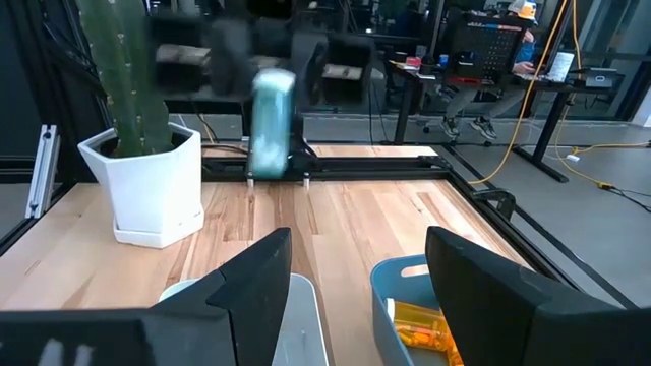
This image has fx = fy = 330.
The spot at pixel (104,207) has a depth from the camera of 52 cm.
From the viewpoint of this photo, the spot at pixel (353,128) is 341 cm away.
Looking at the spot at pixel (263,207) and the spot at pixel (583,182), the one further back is the spot at pixel (583,182).
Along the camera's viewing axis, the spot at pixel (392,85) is 359 cm out.
